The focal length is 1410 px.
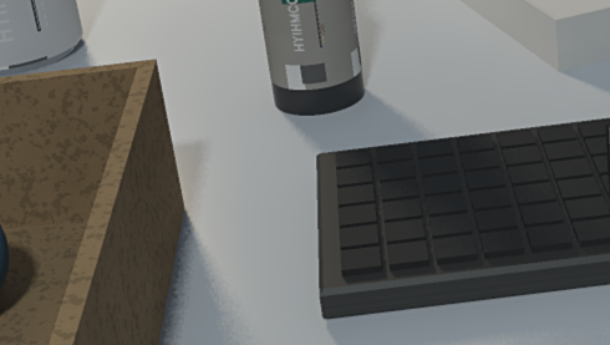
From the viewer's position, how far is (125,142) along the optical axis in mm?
553

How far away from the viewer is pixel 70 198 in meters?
0.656

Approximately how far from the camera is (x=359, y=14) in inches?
34.48

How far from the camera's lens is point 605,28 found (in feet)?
2.460

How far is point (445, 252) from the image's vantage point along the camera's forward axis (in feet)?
1.834

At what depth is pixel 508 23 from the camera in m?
0.805

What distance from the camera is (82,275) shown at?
0.460 meters
